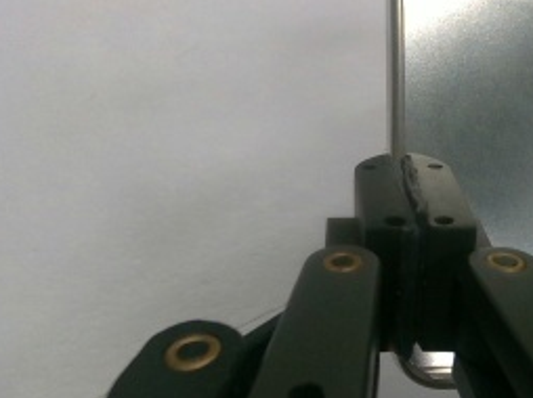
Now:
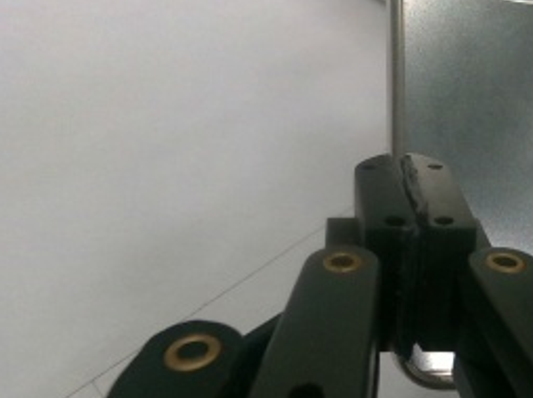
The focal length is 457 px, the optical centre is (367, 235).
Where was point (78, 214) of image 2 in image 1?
[356, 117]
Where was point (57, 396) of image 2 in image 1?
hidden
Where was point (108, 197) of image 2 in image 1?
[376, 108]
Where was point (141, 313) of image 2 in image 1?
hidden
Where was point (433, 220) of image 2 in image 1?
on the gripper
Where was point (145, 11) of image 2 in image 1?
out of view
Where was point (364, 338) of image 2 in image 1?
on the gripper
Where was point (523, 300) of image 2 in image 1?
on the gripper
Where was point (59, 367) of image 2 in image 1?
hidden
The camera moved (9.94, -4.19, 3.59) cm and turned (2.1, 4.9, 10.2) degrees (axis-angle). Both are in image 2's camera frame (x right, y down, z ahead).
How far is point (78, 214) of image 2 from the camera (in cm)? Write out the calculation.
In image 1: (356, 117)
Lens distortion: small
Without the rotation = (356, 117) rotated by (-2.1, -4.9, -10.2) degrees = (298, 141)
Parallax in x = 298 − 78 = 220 px
Pixels from centre = 298 − 367 = -69 px
Depth = (focal length × move right − pixels from centre × move ahead) ÷ parallax = (457 × 9.94 − (-69) × 3.59) ÷ 220 = (4542.58 − (-247.71)) ÷ 220 = 4790.29 ÷ 220 = 21.8 cm
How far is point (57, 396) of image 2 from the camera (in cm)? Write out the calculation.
In image 1: hidden, so can't triangulate
Depth by eye ≈ 16.8 cm
